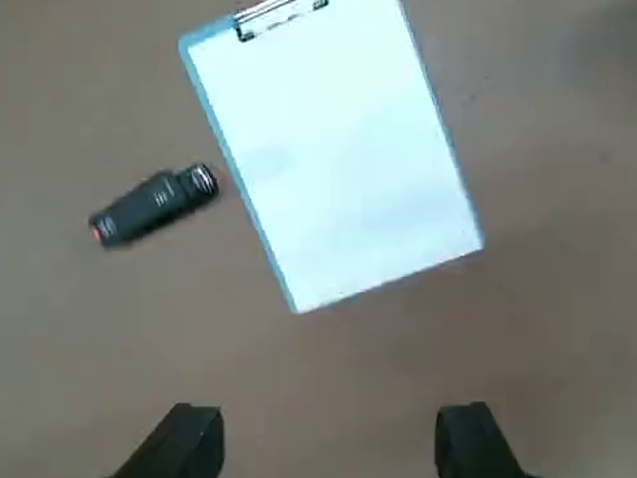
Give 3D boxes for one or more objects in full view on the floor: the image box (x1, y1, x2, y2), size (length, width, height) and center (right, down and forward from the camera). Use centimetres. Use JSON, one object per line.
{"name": "black flashlight", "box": [90, 164, 219, 248], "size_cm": [11.9, 4.2, 8.1], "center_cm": [-16.2, -3.0, 51.7]}

